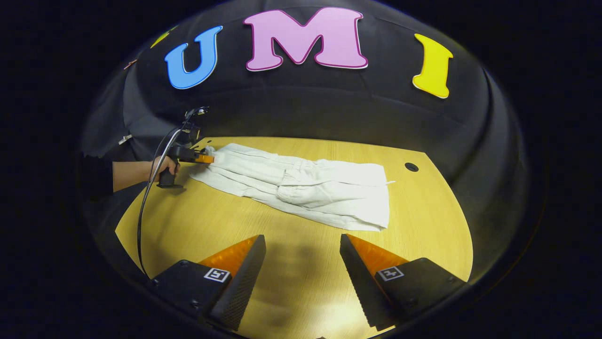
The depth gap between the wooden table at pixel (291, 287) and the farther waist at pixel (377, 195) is 0.133 m.
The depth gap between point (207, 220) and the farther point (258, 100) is 0.155 m.
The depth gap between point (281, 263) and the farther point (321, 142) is 0.335 m.
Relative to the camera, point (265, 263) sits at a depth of 0.225 m.
